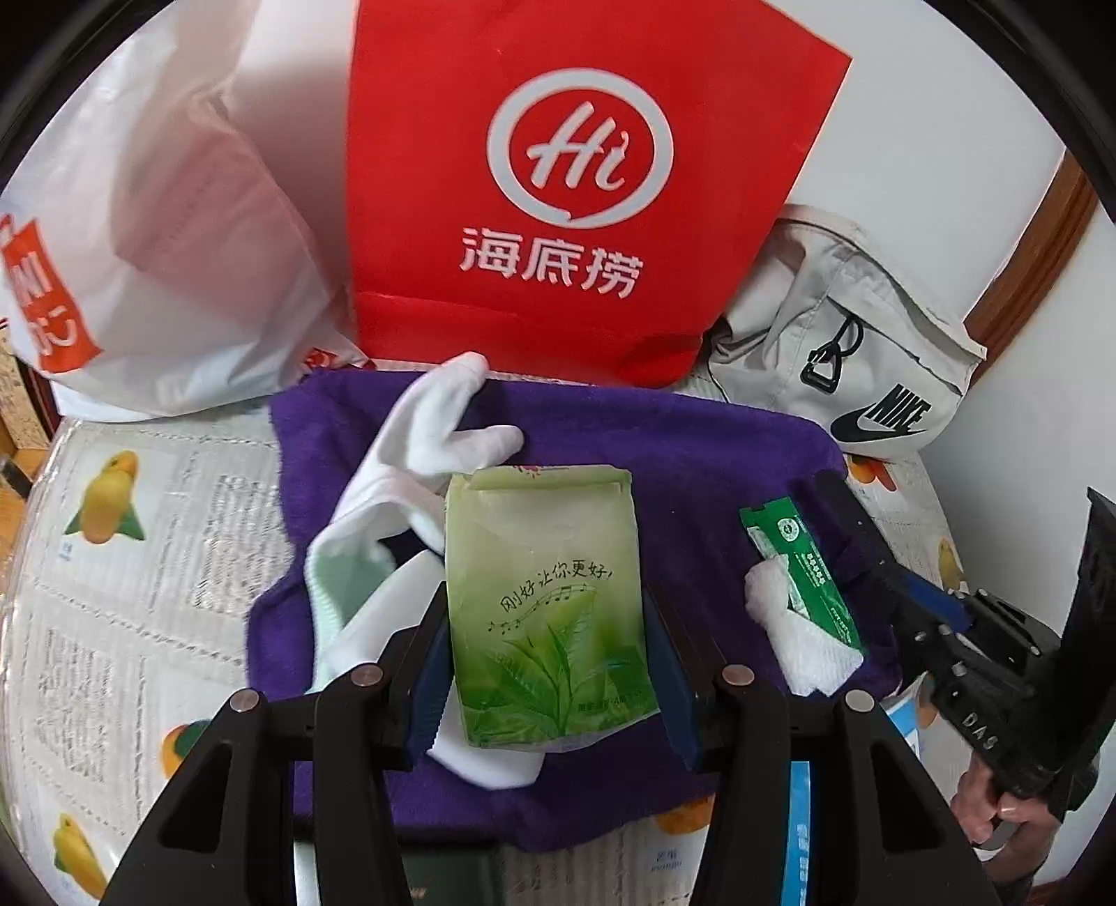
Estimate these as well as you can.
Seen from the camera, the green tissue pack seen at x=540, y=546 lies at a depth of 10 centimeters.
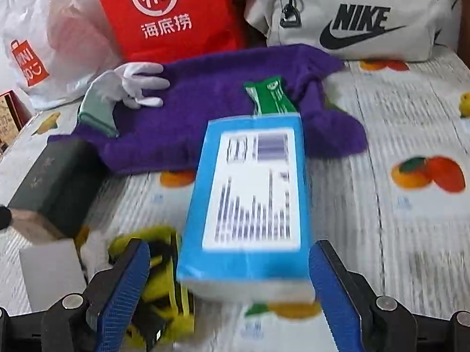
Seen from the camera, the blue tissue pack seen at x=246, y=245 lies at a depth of 18 centimeters.
